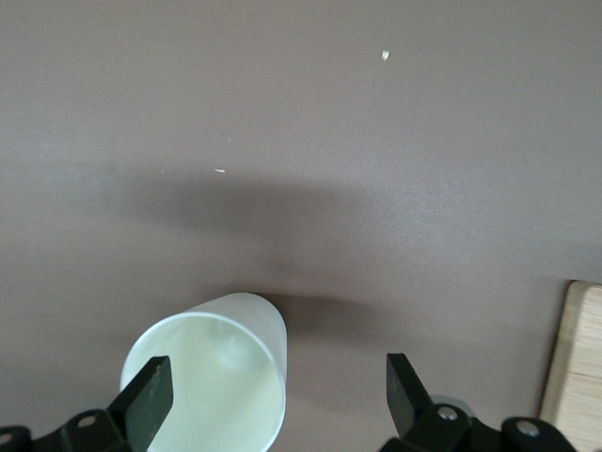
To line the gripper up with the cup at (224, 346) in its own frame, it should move 4.1cm left and 2.9cm down.
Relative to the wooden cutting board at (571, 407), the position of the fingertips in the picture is higher.
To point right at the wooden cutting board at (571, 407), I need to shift 17.1cm right and 5.3cm down.
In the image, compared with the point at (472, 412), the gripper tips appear higher.
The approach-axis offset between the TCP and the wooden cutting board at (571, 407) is 4.3cm.
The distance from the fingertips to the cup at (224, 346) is 9.2cm.
